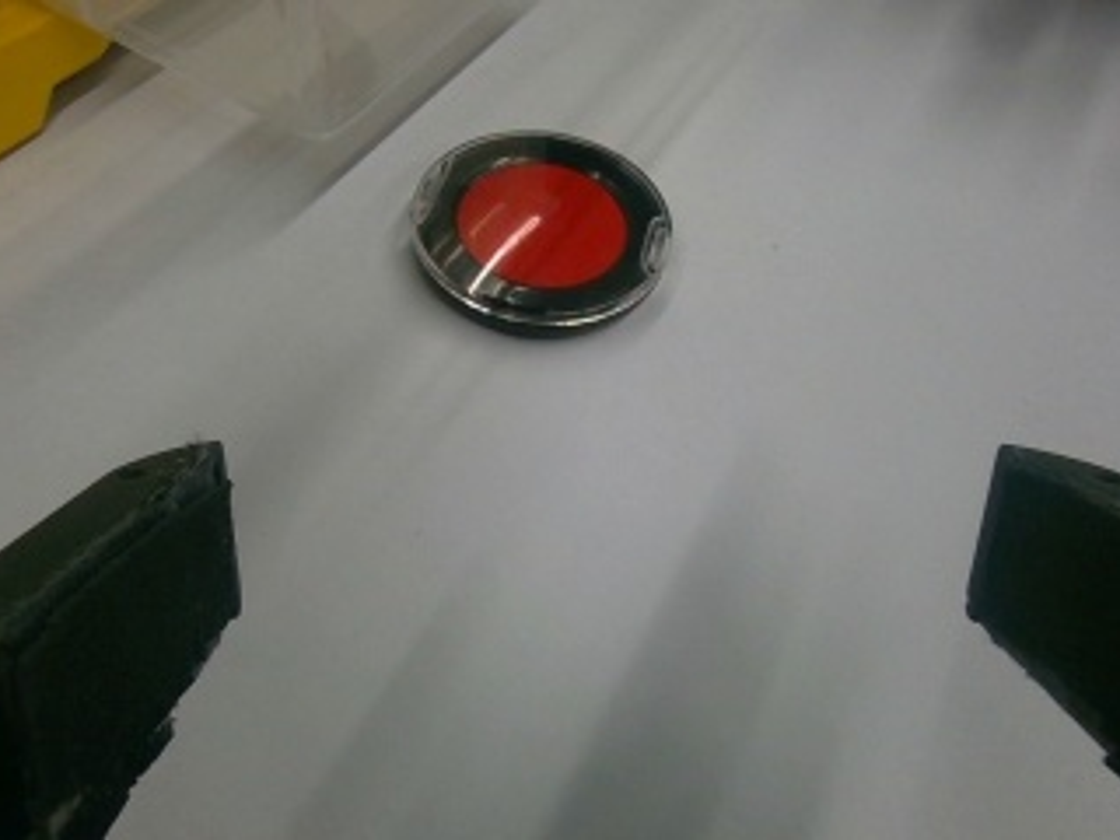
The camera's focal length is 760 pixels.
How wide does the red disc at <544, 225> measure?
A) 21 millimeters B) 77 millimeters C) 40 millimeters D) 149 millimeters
C
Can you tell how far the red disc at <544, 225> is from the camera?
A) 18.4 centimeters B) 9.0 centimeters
A
